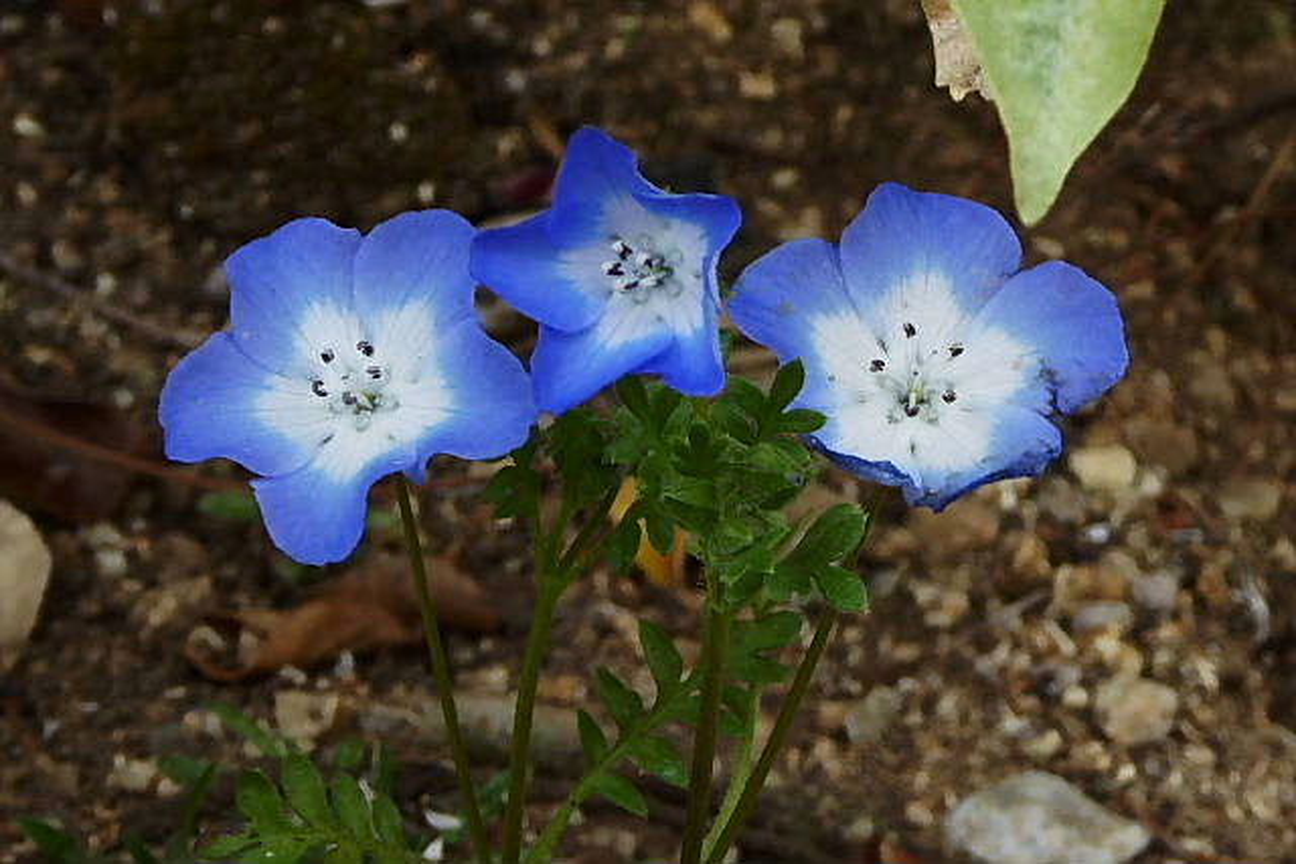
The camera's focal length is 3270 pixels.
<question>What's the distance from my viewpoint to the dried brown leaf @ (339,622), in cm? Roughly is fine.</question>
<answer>31</answer>
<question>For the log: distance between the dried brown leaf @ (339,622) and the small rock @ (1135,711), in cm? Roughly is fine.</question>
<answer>8</answer>
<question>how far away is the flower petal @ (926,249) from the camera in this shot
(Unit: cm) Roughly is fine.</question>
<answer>23</answer>
